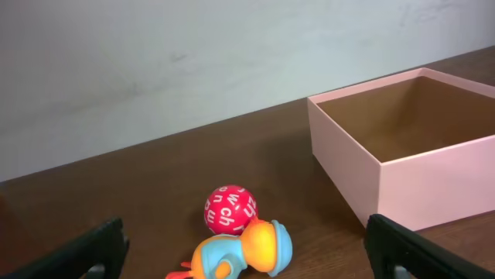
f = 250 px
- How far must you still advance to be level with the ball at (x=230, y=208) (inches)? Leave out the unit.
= 6.0
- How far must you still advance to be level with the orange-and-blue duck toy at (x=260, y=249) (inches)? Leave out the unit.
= 4.0
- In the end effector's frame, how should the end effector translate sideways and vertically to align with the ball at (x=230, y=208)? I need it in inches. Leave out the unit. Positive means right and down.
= [-0.8, 4.9]
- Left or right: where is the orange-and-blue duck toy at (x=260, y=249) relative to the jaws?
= right
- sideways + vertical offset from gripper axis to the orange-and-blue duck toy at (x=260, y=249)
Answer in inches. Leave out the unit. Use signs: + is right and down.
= [0.5, 5.2]
